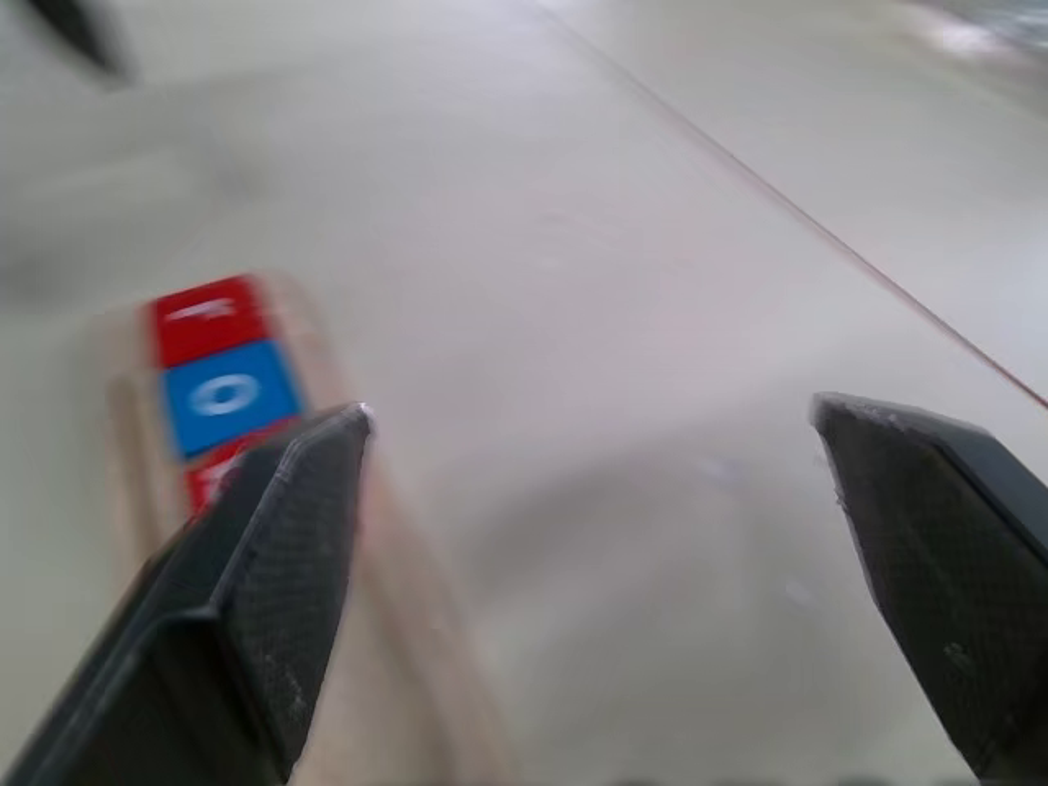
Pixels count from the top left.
**Question:** width of the block near <226, 393>? Roughly is fine. Tell me briefly.
**Answer:** Something like 3 centimeters.

